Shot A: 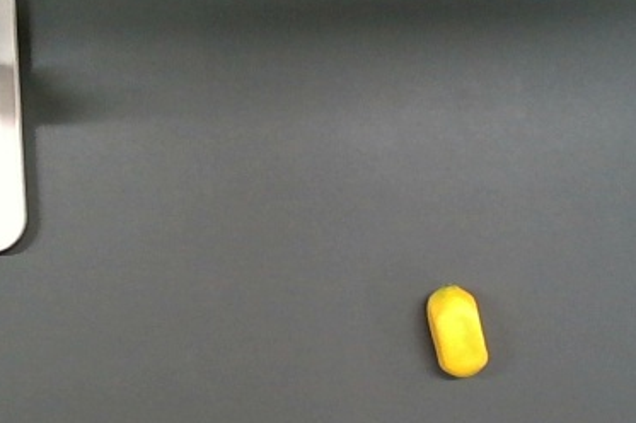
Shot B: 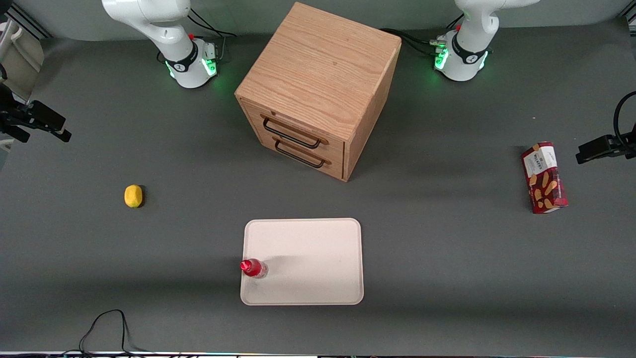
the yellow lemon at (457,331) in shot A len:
8.5 centimeters
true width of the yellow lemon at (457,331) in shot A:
4.7 centimeters
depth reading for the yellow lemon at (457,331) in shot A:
57.2 centimeters
